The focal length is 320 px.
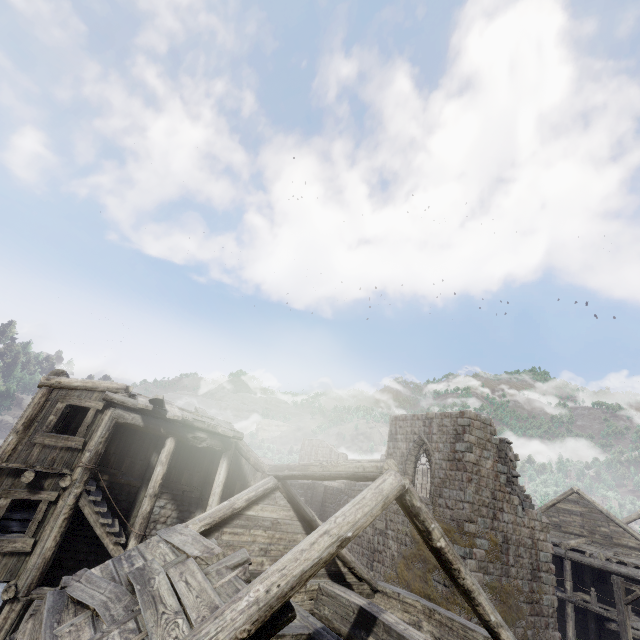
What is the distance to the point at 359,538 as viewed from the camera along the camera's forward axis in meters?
20.9

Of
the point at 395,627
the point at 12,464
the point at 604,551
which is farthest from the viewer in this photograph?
the point at 604,551

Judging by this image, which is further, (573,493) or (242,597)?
(573,493)

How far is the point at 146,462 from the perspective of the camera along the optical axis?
1312cm

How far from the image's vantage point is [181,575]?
5172 millimetres

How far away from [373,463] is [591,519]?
2521 centimetres

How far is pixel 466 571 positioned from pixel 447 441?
10527mm

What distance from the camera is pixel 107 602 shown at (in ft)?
16.5

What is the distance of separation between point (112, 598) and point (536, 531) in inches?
724

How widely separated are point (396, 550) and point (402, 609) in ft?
25.8

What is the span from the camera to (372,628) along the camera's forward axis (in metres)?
7.44

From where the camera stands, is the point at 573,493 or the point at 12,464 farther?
the point at 573,493

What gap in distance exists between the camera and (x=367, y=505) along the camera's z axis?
5.33 m

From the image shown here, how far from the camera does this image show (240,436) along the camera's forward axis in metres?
13.1

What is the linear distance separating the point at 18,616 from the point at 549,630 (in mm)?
19989

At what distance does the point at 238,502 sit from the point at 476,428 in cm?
1226

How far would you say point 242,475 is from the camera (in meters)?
15.0

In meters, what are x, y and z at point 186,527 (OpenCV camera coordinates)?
(-3.13, 4.86, 7.50)

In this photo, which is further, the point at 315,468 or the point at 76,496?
the point at 76,496

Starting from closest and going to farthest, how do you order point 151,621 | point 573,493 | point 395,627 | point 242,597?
point 242,597 → point 151,621 → point 395,627 → point 573,493

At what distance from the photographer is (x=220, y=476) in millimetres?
12477

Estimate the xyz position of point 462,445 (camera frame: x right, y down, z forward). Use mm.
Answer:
(6840, 6024, 15359)

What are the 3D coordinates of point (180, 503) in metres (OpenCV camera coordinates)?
(-5.83, 7.67, 13.37)
